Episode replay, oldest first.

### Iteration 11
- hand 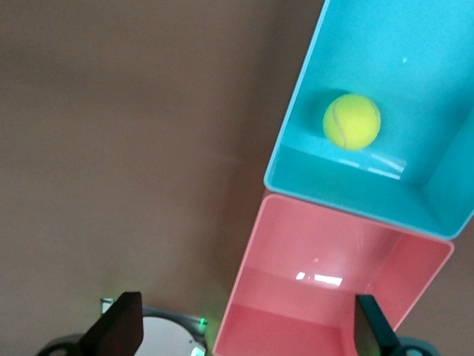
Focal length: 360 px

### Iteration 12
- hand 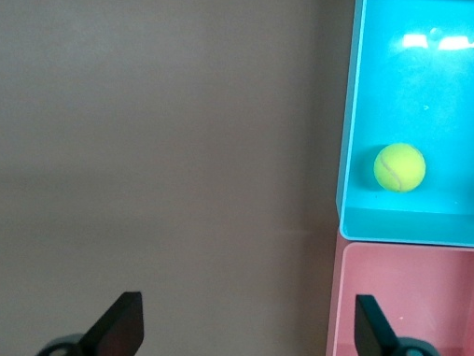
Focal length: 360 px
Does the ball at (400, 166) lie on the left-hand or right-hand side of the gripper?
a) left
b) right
b
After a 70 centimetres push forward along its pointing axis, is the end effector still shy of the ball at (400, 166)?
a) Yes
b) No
b
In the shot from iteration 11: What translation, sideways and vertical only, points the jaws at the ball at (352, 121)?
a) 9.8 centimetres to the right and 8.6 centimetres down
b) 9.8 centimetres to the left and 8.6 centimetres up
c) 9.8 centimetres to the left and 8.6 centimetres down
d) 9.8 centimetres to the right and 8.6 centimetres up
d
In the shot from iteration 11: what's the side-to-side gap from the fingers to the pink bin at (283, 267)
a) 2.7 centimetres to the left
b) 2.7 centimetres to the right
b
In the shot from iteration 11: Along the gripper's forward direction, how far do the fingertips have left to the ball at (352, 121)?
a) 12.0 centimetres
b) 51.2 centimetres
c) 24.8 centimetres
c
